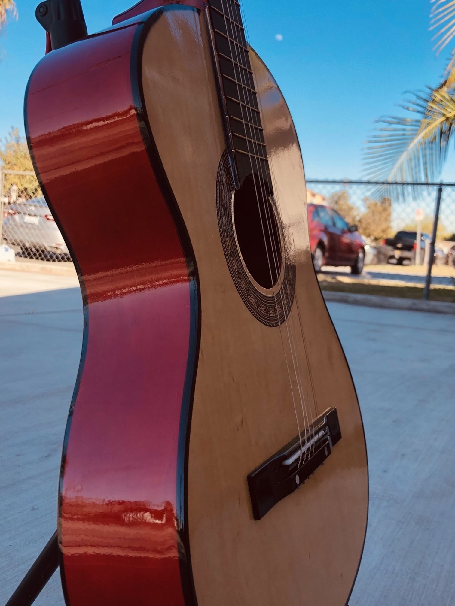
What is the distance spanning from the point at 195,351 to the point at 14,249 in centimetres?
823

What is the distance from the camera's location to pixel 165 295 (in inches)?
26.7

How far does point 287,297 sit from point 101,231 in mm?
375

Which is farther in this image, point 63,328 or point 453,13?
point 453,13

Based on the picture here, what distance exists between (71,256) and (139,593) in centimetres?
45

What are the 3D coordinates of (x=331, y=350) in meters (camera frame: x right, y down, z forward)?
(0.21, 0.10, 1.04)

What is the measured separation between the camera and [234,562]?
1.98ft

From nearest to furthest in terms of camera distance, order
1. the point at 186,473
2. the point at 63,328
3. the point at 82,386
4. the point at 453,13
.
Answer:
the point at 186,473, the point at 82,386, the point at 63,328, the point at 453,13

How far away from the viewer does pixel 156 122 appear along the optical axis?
646 millimetres

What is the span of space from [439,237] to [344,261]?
415 cm

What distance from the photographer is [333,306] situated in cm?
501

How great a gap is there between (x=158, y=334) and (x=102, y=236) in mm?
166

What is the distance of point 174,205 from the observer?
25.8 inches

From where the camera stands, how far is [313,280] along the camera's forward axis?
1.09 m

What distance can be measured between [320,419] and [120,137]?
22.7 inches

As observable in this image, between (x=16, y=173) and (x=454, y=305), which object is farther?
(x=16, y=173)

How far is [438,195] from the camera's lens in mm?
5159

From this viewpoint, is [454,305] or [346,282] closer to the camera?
[454,305]

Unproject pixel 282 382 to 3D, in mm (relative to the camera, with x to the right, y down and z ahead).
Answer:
(87, 126, 811)

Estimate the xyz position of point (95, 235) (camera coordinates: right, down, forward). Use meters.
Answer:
(-0.18, -0.09, 0.71)

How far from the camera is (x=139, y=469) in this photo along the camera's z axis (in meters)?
0.58

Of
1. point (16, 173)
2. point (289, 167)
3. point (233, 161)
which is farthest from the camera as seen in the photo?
point (16, 173)

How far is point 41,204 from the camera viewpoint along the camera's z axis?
6.53 m
